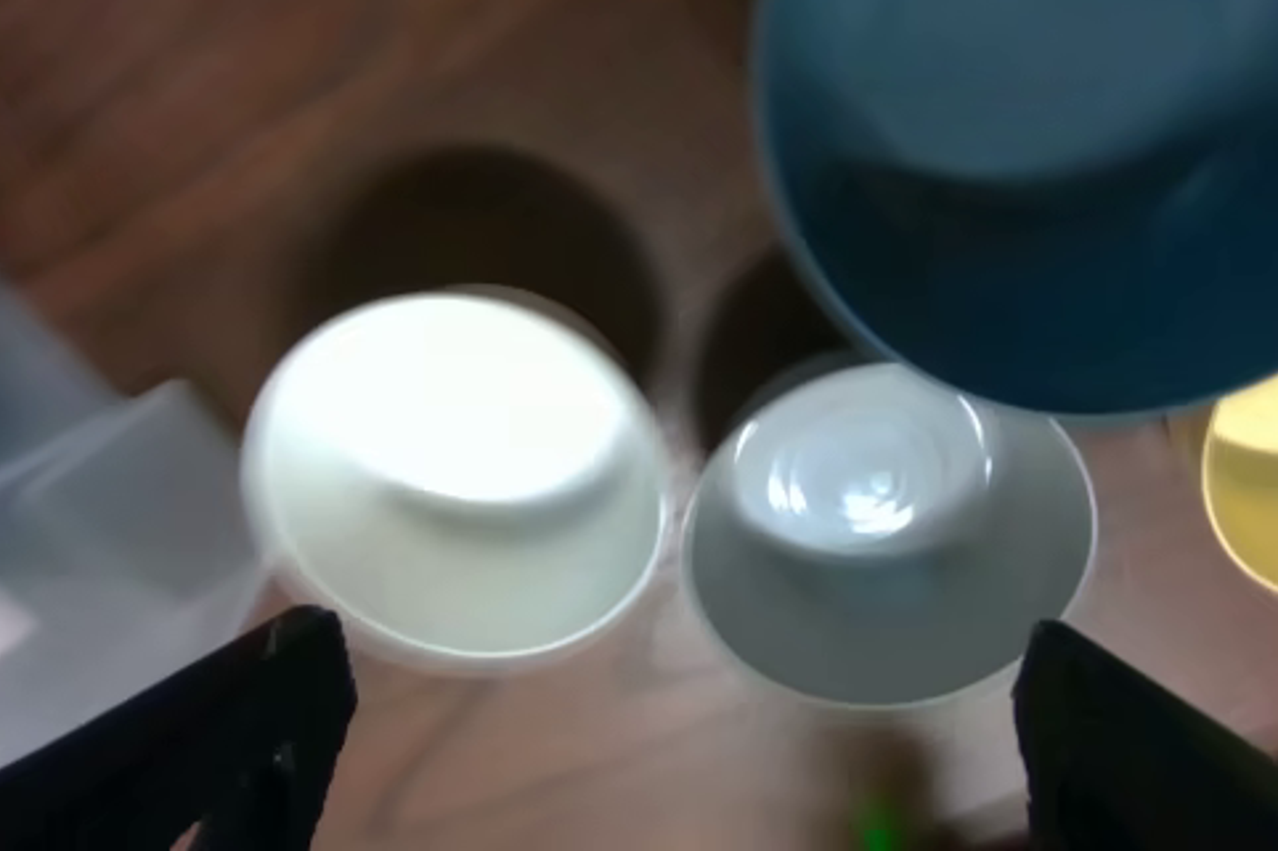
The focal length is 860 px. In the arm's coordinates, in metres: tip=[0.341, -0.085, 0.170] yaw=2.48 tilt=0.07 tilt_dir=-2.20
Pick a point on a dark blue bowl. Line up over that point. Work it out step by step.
Dark blue bowl: pixel (1141, 120)
Where the gripper would land: (675, 278)
Offset right in the picture ≈ 0.133 m
Offset up in the picture ≈ 0.049 m
Picture right, in the arm's axes = (cos(yaw), sin(yaw)) = (cos(2.48), sin(2.48)) = (-0.789, 0.614)
Picture up, in the arm's axes = (-sin(yaw), cos(yaw)) = (-0.614, -0.789)
Move = offset right * picture right + offset up * picture up = 0.133 * (-0.789, 0.614) + 0.049 * (-0.614, -0.789) = (-0.135, 0.043) m
Goal = tip + move = (0.341, -0.085) + (-0.135, 0.043) = (0.206, -0.042) m
Length of the move = sqrt((-0.135)^2 + 0.043^2) = 0.142 m
Lined up before moving (within 0.02 m)? 0.142 >= 0.02, so no
